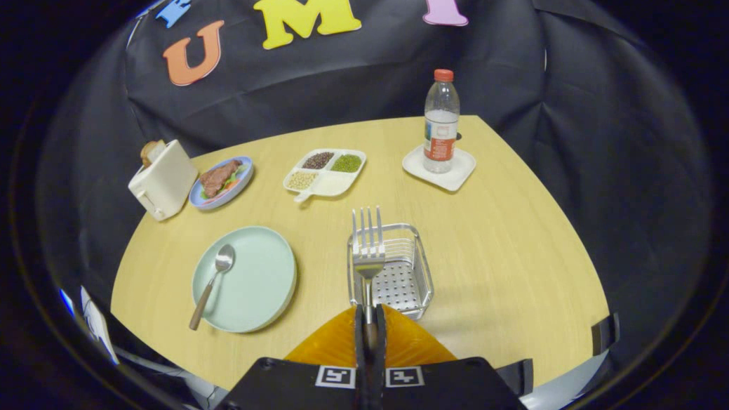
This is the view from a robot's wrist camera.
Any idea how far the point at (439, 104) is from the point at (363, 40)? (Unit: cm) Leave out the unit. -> 53.6
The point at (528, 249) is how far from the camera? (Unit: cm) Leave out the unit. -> 27.2
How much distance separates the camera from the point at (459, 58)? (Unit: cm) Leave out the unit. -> 59.6
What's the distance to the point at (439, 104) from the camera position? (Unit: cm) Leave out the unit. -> 32.1
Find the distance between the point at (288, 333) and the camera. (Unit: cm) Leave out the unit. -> 23.6
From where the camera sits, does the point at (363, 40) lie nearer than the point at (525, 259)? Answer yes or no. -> no
